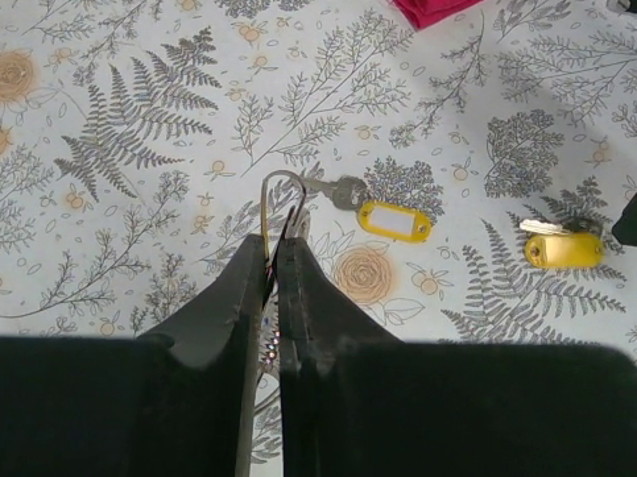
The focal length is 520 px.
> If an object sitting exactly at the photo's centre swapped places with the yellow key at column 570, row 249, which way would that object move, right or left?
right
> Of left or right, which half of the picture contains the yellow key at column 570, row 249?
right
